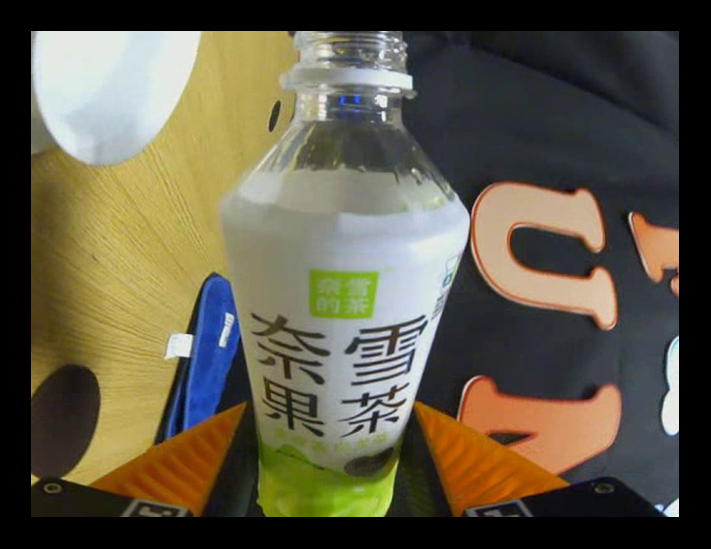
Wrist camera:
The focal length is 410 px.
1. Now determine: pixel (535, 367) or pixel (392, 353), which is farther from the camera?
Pixel (535, 367).
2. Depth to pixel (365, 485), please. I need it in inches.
~4.5 inches.
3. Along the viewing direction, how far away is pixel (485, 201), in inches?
~25.0 inches.
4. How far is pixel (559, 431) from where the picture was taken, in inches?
~19.1 inches.
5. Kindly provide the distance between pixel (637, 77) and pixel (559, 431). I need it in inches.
~35.8 inches.
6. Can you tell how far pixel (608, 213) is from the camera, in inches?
~27.0 inches.
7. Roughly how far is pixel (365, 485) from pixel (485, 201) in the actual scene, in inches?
~23.6 inches.
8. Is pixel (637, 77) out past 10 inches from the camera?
Yes.
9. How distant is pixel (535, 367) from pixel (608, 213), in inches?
~16.1 inches.
